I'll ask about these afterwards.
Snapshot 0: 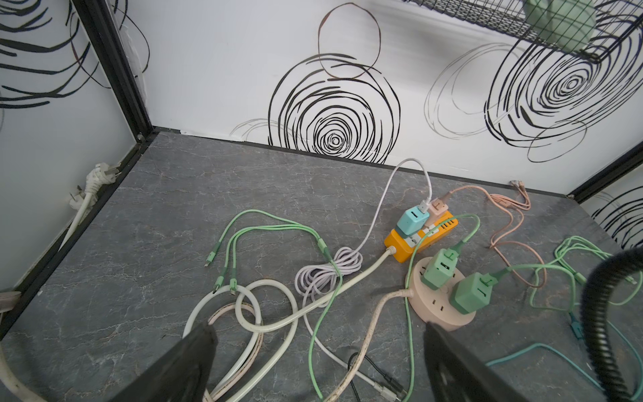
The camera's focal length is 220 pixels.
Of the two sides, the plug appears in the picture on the right.
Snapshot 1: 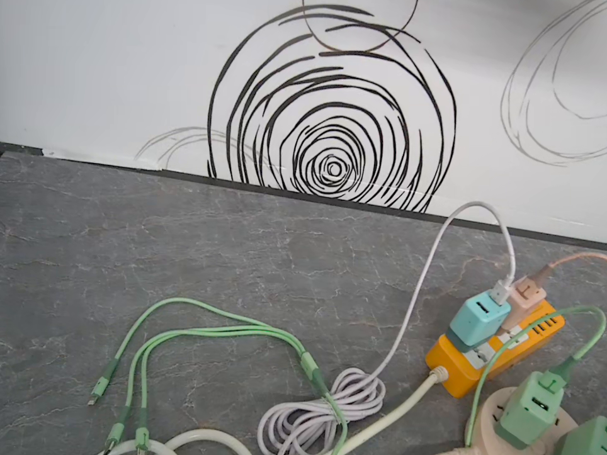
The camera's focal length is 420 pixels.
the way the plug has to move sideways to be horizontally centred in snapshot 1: left.
